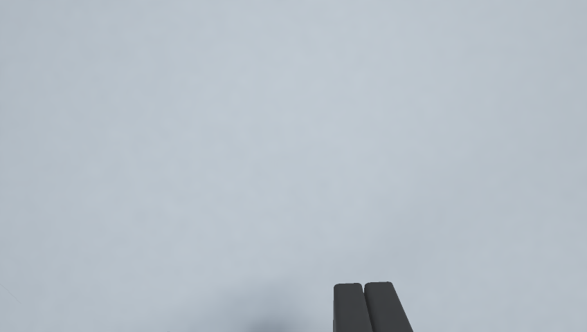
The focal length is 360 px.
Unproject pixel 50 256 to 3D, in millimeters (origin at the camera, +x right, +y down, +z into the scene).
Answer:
(-87, 33, 130)

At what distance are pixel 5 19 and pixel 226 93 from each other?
0.210 ft

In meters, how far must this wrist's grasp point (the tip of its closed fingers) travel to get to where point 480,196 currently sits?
0.053

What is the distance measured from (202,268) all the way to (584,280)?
0.448ft

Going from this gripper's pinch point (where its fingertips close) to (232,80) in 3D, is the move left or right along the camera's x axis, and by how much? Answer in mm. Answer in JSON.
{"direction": "left", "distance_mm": 39}

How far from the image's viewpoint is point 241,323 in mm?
140

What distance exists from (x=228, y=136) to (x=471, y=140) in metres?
0.075

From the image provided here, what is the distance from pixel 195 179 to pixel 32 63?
5.7 cm

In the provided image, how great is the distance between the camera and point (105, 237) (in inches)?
4.98

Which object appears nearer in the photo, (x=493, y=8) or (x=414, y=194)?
(x=493, y=8)

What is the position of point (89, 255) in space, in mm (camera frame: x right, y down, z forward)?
(-73, 32, 129)

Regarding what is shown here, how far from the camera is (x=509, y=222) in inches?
4.76

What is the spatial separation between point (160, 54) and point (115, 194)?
5.0 centimetres

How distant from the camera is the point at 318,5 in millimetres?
98

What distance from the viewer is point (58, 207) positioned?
0.402 feet

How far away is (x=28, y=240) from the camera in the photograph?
0.128m

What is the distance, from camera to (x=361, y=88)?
4.16 inches

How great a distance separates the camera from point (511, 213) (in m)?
0.120

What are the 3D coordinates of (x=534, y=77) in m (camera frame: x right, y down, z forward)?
(0.069, -0.025, 0.103)

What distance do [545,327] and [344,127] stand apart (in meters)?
0.112

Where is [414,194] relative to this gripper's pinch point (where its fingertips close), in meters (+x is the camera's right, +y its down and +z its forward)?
(0.018, -0.035, 0.006)

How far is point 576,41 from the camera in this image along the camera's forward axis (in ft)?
0.327
